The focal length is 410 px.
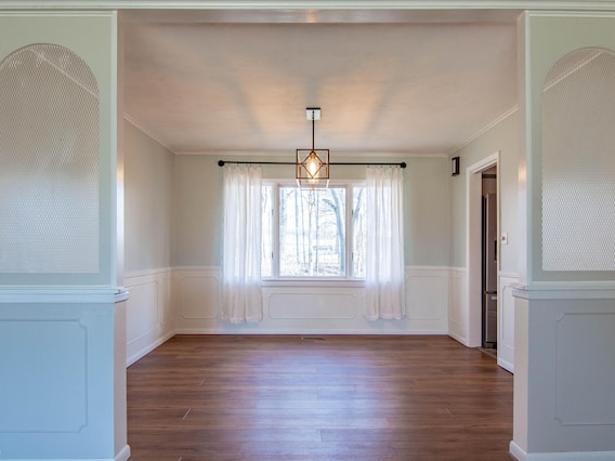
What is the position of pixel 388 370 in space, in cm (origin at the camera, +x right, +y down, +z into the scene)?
(79, 137, 398)

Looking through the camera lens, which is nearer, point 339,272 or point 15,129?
point 15,129

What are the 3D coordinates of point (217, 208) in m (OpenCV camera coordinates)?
(-1.24, -0.30, 5.61)

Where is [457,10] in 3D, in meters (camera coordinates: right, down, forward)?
(0.79, -1.16, 2.13)

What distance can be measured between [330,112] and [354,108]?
0.77 ft

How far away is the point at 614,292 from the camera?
2.20m

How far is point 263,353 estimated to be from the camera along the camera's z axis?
4.62 metres

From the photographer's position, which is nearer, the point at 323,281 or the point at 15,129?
the point at 15,129

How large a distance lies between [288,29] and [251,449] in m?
2.52

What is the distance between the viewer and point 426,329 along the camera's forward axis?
5.58 meters

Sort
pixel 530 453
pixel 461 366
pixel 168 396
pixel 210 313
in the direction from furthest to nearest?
pixel 210 313
pixel 461 366
pixel 168 396
pixel 530 453

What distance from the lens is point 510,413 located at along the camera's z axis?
294 cm

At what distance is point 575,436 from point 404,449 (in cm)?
93

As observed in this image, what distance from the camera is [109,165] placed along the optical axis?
2.19 metres

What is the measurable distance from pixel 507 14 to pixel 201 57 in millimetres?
1881

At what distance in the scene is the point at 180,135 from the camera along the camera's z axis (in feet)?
15.7

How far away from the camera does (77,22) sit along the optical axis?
7.20ft

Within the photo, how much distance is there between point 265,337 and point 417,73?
3821 millimetres

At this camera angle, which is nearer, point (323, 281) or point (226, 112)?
point (226, 112)

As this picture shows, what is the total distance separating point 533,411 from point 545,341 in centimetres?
39

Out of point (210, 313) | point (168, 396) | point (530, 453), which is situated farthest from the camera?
point (210, 313)

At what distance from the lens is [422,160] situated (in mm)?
5623

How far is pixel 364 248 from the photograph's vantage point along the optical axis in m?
5.61
